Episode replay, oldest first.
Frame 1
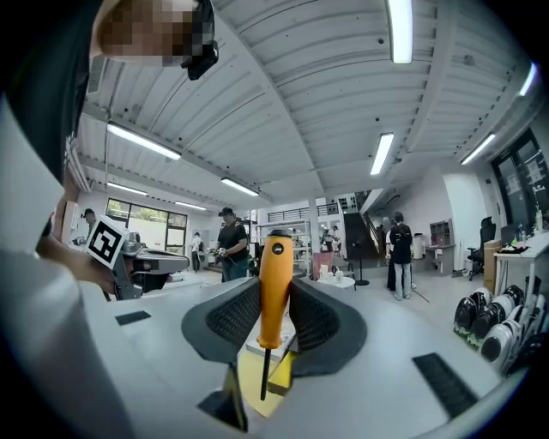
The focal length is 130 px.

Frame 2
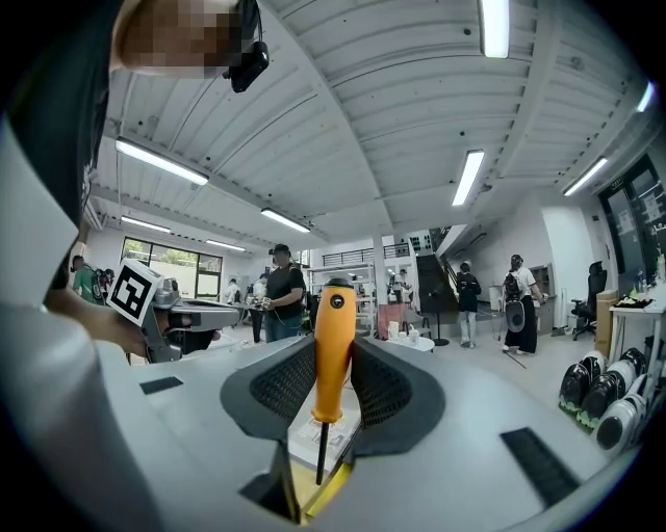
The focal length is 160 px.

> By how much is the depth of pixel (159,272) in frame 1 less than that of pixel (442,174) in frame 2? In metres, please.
1.82 m
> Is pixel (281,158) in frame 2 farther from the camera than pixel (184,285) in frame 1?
Yes
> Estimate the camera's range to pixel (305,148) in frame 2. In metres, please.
1.70 m
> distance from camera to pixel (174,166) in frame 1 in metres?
2.55 m
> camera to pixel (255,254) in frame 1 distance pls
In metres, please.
3.48 m
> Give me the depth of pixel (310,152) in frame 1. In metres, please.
2.36 m
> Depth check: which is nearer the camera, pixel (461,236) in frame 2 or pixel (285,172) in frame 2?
Pixel (285,172) in frame 2
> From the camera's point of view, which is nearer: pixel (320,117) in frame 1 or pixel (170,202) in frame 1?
Pixel (320,117) in frame 1
